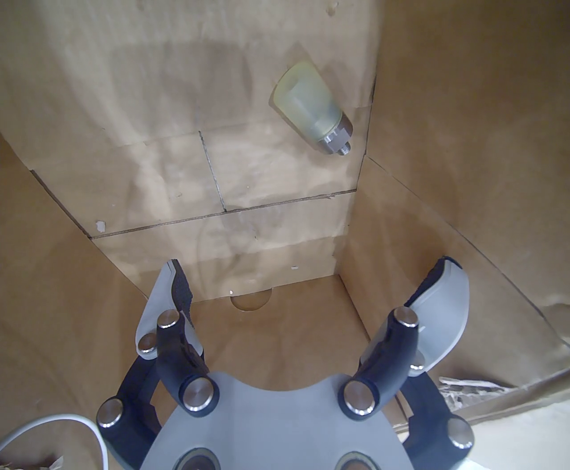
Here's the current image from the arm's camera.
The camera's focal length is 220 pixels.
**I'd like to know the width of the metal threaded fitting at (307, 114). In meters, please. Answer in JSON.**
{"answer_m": 0.03}

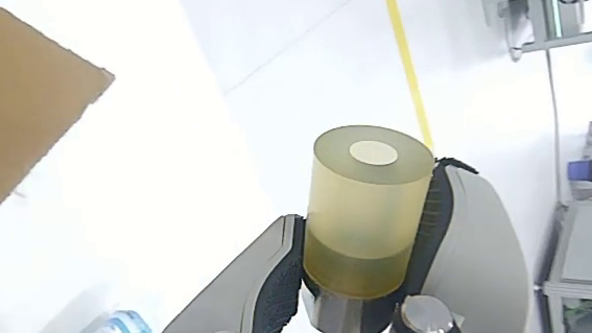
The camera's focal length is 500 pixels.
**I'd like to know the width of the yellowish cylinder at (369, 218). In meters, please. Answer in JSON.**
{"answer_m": 0.02}

